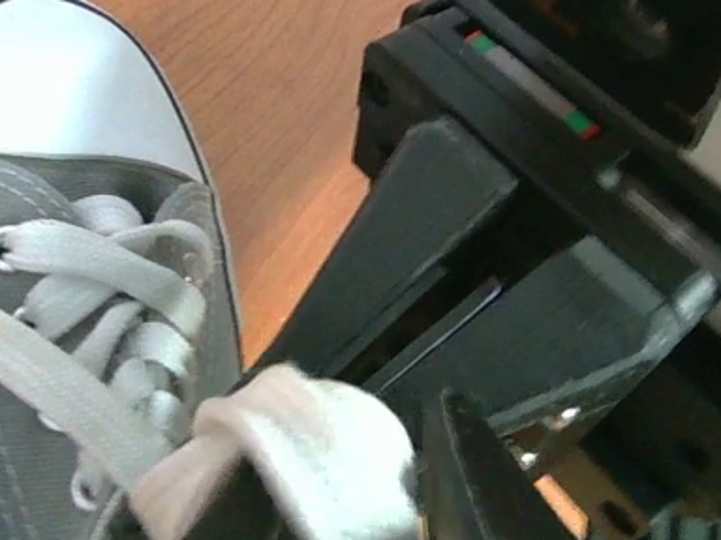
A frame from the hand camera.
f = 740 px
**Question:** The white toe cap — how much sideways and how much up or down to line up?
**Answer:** left 0.077 m, then up 0.021 m

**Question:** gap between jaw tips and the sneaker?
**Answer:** about 0.086 m

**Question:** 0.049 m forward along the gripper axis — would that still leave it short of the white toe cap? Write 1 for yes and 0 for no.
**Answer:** 1

